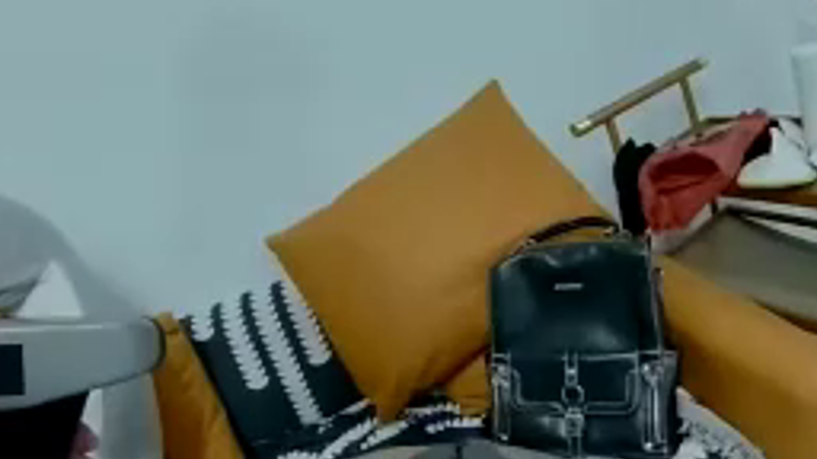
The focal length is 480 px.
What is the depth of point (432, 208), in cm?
80.3
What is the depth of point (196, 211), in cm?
84.4
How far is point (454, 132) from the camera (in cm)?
86.7
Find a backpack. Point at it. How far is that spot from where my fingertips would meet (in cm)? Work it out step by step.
Where the fingertips would meet: pixel (433, 431), depth ≈ 10.7 cm
Backpack: pixel (585, 336), depth ≈ 63.0 cm
Ahead = object depth - fingertip depth = 63.0 - 10.7 = 52.3 cm
Right of the fingertips ≈ 17.2 cm
Down from the fingertips ≈ 12.5 cm
Total distance = sqrt(ahead^2 + right^2 + down^2) = sqrt(52.3^2 + 17.2^2 + 12.5^2) = 56.5 cm
